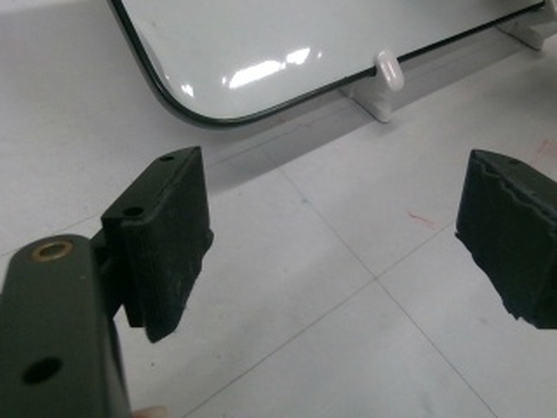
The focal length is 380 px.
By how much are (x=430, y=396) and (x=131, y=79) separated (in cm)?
22.4

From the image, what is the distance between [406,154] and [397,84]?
3.8cm

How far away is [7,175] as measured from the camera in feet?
0.605

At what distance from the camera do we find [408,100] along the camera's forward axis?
234mm

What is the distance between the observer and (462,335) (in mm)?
147

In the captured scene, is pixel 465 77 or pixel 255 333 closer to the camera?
pixel 255 333

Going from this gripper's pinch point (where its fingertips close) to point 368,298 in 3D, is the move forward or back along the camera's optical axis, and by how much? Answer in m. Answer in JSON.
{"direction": "forward", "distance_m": 0.048}

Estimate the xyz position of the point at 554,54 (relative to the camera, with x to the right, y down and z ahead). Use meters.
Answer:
(0.219, -0.122, 0.279)

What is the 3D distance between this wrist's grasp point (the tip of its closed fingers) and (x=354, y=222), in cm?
7.5

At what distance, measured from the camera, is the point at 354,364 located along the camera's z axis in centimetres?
13.9

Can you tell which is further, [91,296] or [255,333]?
[255,333]

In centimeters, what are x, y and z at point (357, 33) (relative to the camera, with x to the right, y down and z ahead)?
(4.1, -9.1, 19.3)

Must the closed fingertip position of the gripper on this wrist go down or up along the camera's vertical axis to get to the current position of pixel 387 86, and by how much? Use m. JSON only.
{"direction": "up", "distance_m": 0.061}

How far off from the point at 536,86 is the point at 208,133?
0.232 m

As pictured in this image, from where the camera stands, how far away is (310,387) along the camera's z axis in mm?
134

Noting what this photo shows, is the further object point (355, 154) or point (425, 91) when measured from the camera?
point (425, 91)

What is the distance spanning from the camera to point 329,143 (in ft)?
0.680

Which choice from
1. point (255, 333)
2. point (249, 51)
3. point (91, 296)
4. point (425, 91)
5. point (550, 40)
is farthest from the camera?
point (550, 40)

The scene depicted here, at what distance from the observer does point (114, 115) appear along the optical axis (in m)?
0.211

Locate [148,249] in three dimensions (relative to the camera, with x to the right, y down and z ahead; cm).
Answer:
(-2.6, 0.8, 7.9)

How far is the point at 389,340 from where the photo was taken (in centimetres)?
14.5

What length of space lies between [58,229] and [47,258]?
0.104 metres

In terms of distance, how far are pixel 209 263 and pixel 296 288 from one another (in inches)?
1.49

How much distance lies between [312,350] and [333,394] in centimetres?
1.7

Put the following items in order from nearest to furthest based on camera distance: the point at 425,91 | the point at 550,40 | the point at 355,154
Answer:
the point at 355,154 → the point at 425,91 → the point at 550,40

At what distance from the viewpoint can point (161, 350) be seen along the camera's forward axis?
14.1 cm

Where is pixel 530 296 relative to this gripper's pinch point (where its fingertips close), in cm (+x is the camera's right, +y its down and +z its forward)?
(4.1, 2.4, -2.9)
